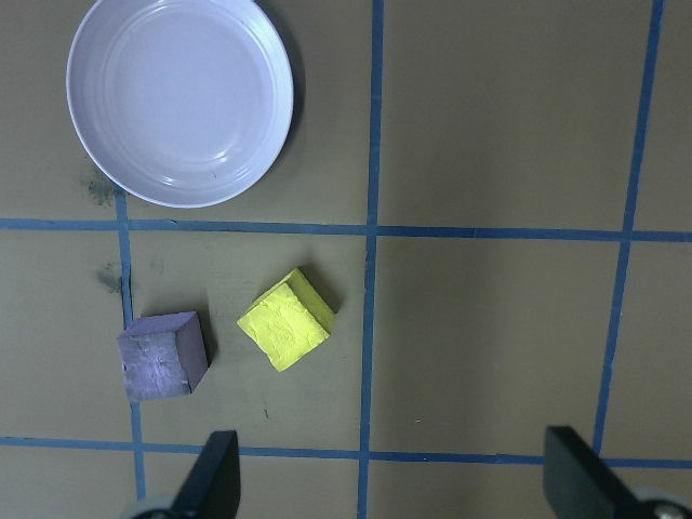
The z-distance from the camera to point (x=277, y=473) is 20.9 inches.
Of point (x=77, y=443) and point (x=151, y=112), the more remote from the camera is point (x=77, y=443).
A straight line from point (x=77, y=443) to point (x=151, y=112) would be 14.1 inches long.
The distance separating point (x=277, y=473) and point (x=601, y=355) is roughly 14.0 inches.
The picture puts point (x=547, y=239) at a depth of 18.7 inches.
